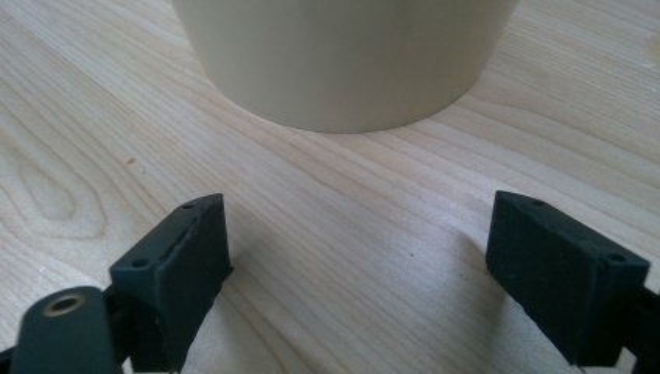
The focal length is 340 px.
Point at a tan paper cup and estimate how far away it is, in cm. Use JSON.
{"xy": [330, 66], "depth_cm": 10.0}
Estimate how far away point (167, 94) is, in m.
0.136
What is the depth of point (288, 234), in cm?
10.7
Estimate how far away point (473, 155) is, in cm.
12.1
